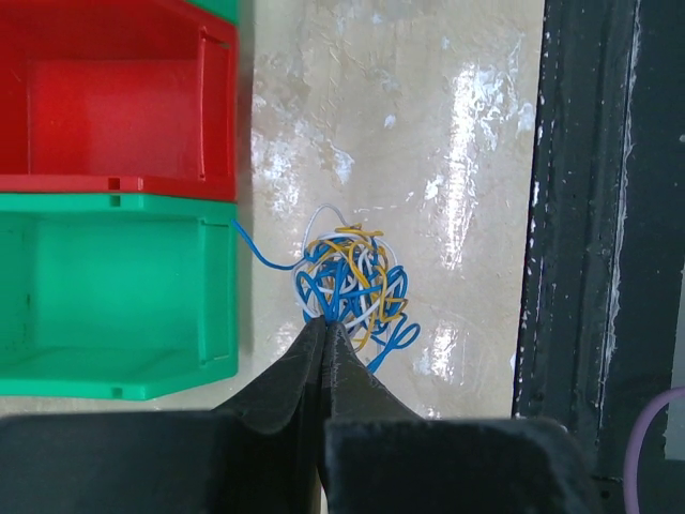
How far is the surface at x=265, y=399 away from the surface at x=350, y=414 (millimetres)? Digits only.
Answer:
18
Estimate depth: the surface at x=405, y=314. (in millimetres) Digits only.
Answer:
313
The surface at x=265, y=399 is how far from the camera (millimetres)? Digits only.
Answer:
80
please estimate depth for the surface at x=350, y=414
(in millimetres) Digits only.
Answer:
72
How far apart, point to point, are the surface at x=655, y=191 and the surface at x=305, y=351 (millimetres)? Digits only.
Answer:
309
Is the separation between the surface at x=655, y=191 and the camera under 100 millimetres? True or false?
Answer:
false
